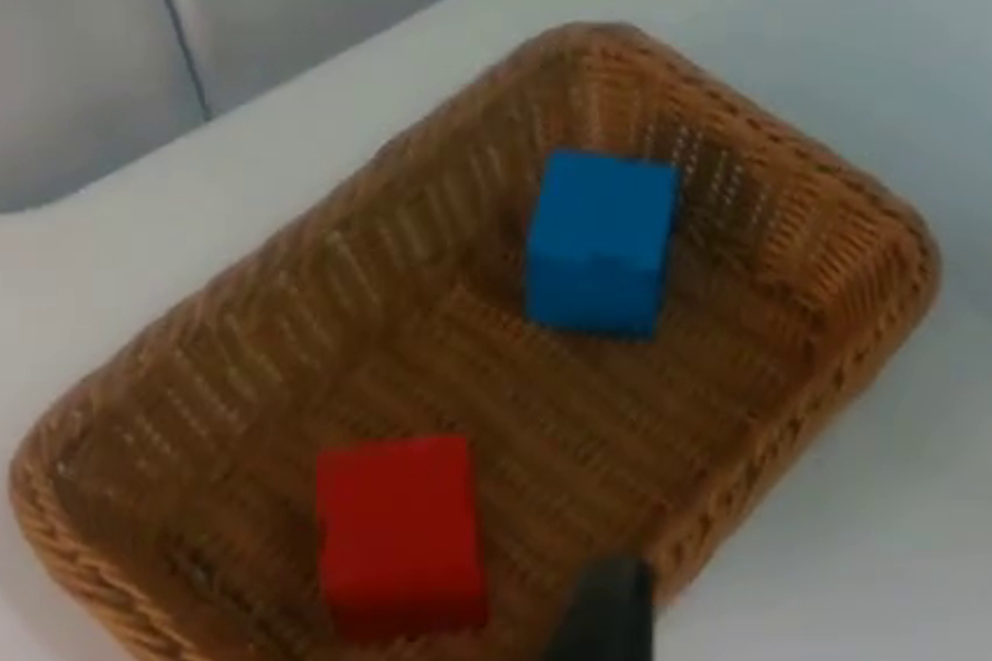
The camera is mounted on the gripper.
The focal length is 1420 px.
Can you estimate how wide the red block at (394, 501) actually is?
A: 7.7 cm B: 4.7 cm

B: 4.7 cm

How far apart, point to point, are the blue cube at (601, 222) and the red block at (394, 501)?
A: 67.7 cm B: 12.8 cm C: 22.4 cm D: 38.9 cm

B: 12.8 cm

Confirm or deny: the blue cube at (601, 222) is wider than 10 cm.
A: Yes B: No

B: No

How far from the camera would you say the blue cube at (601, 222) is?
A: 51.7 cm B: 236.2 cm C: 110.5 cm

A: 51.7 cm

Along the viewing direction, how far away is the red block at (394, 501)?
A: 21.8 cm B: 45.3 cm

B: 45.3 cm

